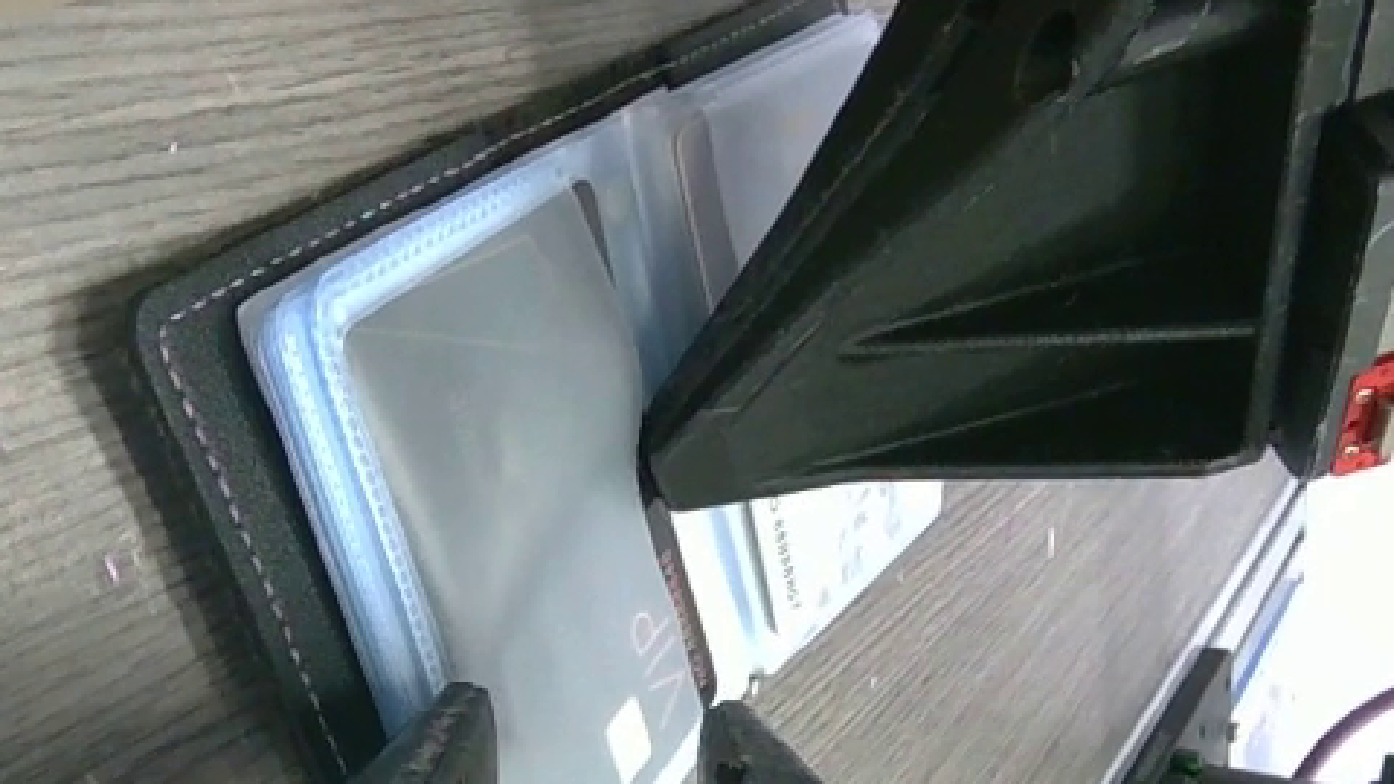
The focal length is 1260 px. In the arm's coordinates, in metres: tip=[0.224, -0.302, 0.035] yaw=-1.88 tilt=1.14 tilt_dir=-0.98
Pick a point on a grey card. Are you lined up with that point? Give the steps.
Grey card: pixel (512, 474)
Spot straight below the gripper: (448, 696)
Error right in the picture: about 0.001 m
Error up in the picture: about 0.029 m
Picture right, in the arm's axes = (cos(yaw), sin(yaw)) = (cos(-1.88), sin(-1.88)) = (-0.304, -0.953)
Picture up, in the arm's axes = (-sin(yaw), cos(yaw)) = (0.953, -0.304)
Move = error right * picture right + error up * picture up = 0.001 * (-0.304, -0.953) + 0.029 * (0.953, -0.304) = (0.027, -0.010) m
Goal = tip + move = (0.224, -0.302) + (0.027, -0.010) = (0.251, -0.312) m
Length of the move = sqrt(0.027^2 + (-0.010)^2) = 0.029 m
Lined up (within 0.02 m)? 0.029 >= 0.02, so no
